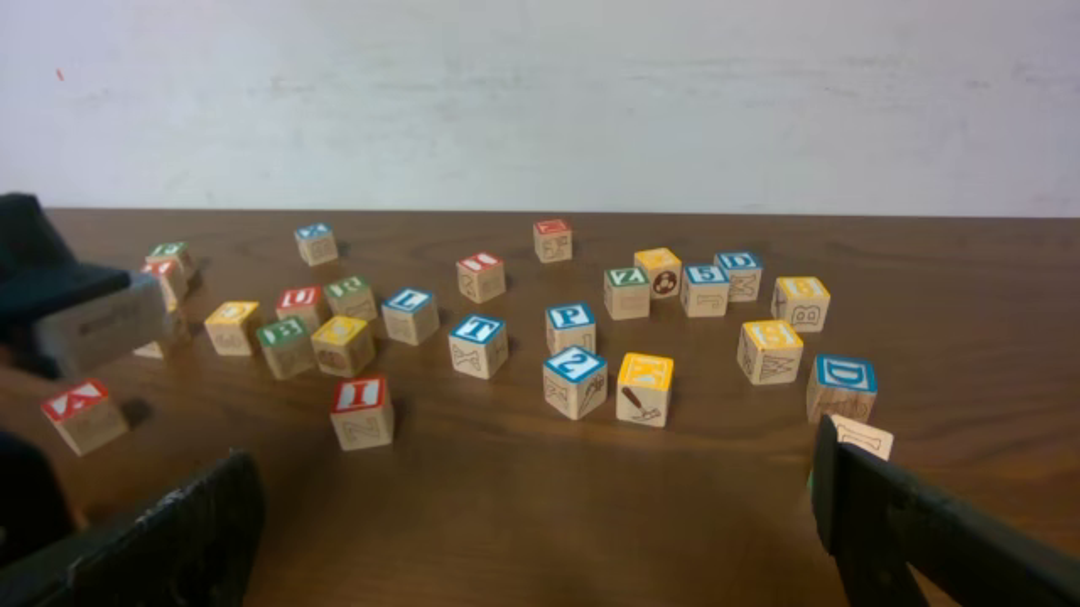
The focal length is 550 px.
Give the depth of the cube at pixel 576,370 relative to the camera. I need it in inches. About 13.1 inches.
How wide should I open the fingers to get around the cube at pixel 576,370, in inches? About 1.5 inches.
